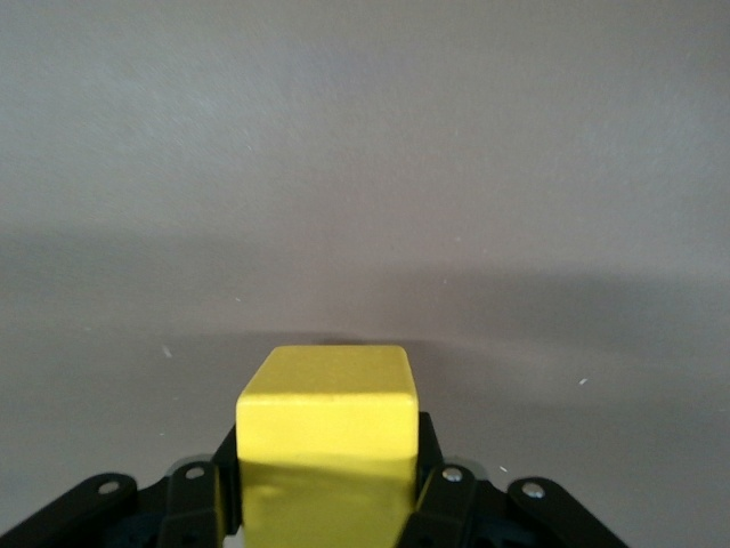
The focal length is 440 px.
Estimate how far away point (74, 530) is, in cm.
9.4
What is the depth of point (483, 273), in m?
0.191
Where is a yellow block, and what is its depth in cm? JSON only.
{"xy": [327, 413], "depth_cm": 11.9}
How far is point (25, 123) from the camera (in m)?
0.190
